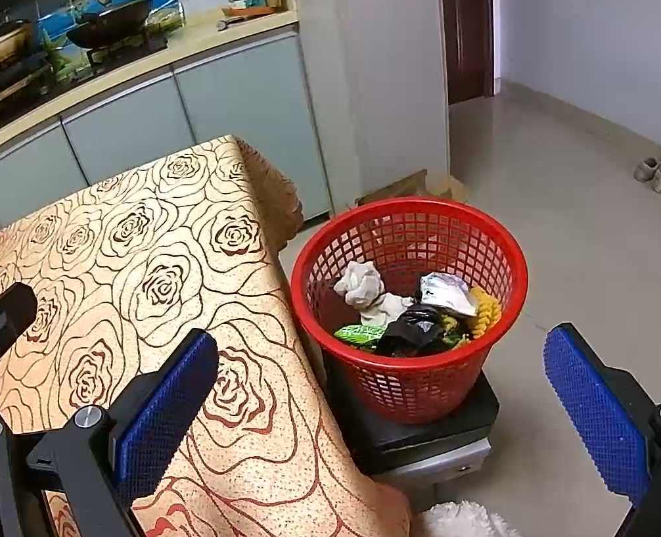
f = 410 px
**Question:** I'm wondering how far the low black-topped stool near x=425, y=429 is from the spot at pixel x=183, y=227. I need it in inches. Just the number.
**Answer:** 14.1

**Question:** I want to know how far the tiled floor near x=615, y=248 is from the camera. I need it in inches. Just the number.
**Answer:** 44.7

**Question:** Give me the range from the camera to the low black-topped stool near x=425, y=429. I need it in inches. Just the number.
**Answer:** 16.8

